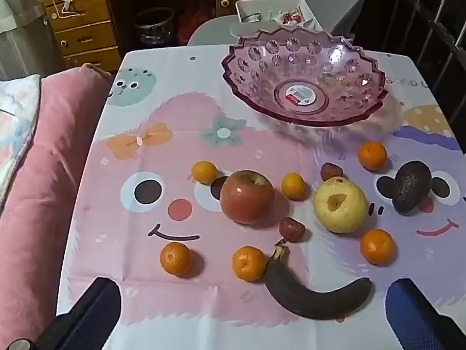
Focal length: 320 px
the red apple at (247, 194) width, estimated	0.06 metres.
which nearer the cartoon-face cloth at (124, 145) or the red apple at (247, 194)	The red apple.
